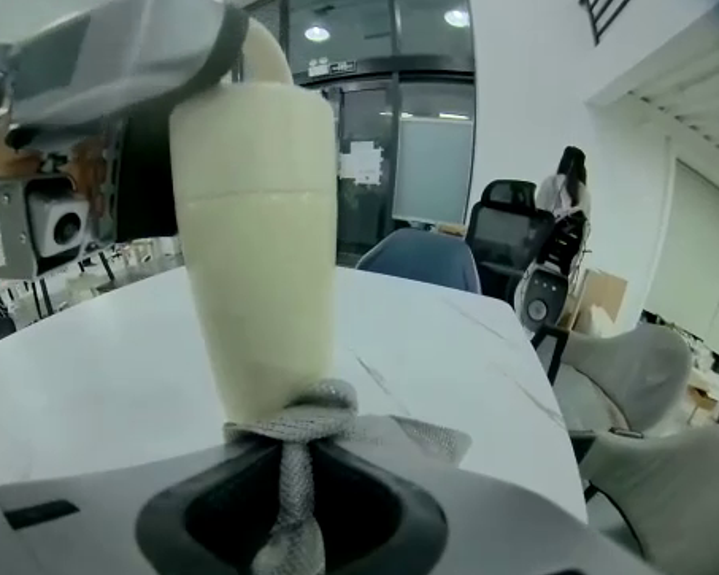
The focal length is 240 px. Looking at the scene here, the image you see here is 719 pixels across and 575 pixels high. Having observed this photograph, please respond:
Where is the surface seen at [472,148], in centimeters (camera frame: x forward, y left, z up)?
(258.4, -132.9, 158.1)

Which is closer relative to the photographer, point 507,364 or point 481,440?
point 481,440

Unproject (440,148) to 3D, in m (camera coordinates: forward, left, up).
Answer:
(2.702, -0.994, 1.623)

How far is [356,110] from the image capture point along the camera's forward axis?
110.28 inches

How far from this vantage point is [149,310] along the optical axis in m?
0.28

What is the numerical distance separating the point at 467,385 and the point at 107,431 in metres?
0.33

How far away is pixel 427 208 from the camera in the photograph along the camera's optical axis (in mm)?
2983

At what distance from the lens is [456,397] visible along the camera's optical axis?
0.696 feet

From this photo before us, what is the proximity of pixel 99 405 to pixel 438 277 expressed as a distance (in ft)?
2.91

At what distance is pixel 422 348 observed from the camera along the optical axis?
0.28 metres

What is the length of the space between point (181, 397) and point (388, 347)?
223 mm

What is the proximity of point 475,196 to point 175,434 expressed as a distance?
117.55 inches

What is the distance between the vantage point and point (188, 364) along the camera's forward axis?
19.4 cm

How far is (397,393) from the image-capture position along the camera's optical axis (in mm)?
209

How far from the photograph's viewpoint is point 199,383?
0.17 metres

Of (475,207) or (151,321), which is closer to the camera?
(151,321)

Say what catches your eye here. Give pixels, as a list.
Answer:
- cloth [426, 442]
- cup [257, 224]

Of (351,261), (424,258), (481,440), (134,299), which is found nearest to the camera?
(481,440)
